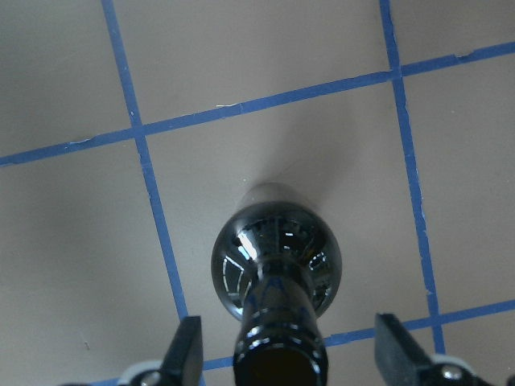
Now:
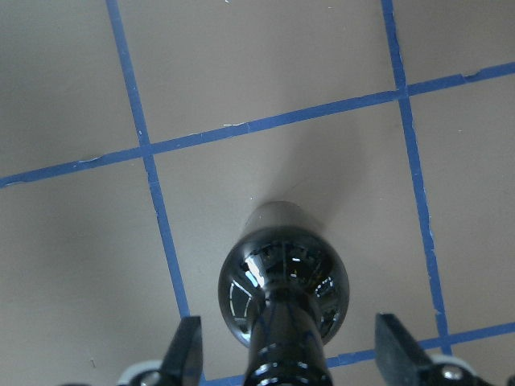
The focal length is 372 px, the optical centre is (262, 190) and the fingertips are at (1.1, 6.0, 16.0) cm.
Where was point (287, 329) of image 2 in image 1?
[279, 297]
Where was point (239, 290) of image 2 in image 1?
[232, 265]
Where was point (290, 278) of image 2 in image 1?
[282, 250]
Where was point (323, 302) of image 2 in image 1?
[315, 276]
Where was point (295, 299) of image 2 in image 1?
[288, 271]
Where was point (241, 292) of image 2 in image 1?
[233, 267]
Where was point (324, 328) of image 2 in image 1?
[316, 302]
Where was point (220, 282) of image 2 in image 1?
[213, 258]
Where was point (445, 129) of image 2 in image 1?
[438, 110]
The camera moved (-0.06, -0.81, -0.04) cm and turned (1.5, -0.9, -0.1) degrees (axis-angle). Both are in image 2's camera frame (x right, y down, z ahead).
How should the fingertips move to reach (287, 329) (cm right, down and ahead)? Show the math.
Match in image 1: (279, 297)
Lens distortion: small
Corrected for the turn = (279, 297) rotated by (-1.5, 0.9, 0.1) degrees = (285, 308)
Disparity in y = 308 - 329 = -21 px
Pixels from centre = 308 - 190 = 118 px
Depth = (focal length * move down - pixels from centre * move ahead) / disparity = (372 * (-0.81) - 118 * (-0.04)) / (-21) = (-301.32 - (-4.72)) / (-21) = -296.6 / (-21) = 14.1 cm
Right of the camera = (x - centre x) * depth / focal length = (287 - 262) * 14.1 / 372 = 0.9 cm
Down from the camera = (y - centre y) * depth / focal length = (329 - 190) * 14.1 / 372 = 5.3 cm
From the fingertips = (right, down, depth) - fingertips = (0.9, 5.3, 14.1) - (1.1, 6.0, 16.0) = (-0.2, -0.7, -1.9) cm
Between the fingers? yes
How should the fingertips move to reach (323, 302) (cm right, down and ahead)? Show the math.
Match in image 1: (315, 276)
Lens distortion: small
Corrected for the turn = (315, 276) rotated by (-1.5, 0.9, 0.1) degrees = (321, 287)
Disparity in y = 287 - 302 = -15 px
Pixels from centre = 287 - 190 = 97 px
Depth = (focal length * move down - pixels from centre * move ahead) / disparity = (372 * (-0.81) - 97 * (-0.04)) / (-15) = (-301.32 - (-3.88)) / (-15) = -297.44 / (-15) = 19.8 cm
Right of the camera = (x - centre x) * depth / focal length = (323 - 262) * 19.8 / 372 = 3.2 cm
Down from the camera = (y - centre y) * depth / focal length = (302 - 190) * 19.8 / 372 = 6.0 cm
From the fingertips = (right, down, depth) - fingertips = (3.2, 6.0, 19.8) - (1.1, 6.0, 16.0) = (2.1, 0.0, 3.8) cm
Between the fingers? no
